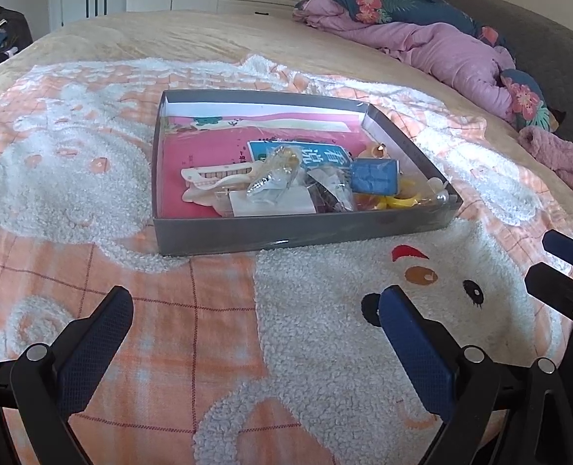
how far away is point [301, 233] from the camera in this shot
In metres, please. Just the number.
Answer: 0.235
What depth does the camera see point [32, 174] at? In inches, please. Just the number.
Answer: 8.9
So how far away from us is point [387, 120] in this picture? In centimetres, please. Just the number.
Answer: 39.9
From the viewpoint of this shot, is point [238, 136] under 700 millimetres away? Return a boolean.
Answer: True
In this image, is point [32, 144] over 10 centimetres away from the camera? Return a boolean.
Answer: True
